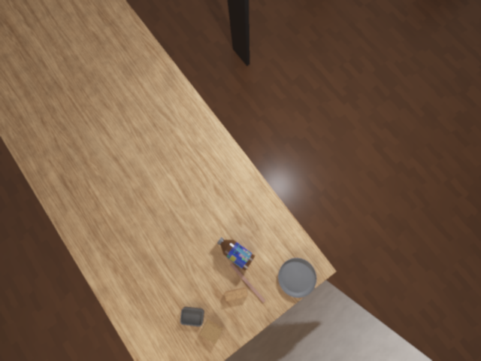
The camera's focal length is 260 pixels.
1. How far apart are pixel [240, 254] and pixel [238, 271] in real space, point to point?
About 0.10 meters.
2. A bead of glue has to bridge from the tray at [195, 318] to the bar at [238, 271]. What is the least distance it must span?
About 0.19 meters.
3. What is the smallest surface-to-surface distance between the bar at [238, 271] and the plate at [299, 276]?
About 0.08 meters.
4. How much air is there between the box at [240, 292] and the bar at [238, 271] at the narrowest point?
About 0.01 meters.
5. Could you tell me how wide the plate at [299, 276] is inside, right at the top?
About 0.14 meters.
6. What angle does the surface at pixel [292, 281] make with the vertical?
About 90°.
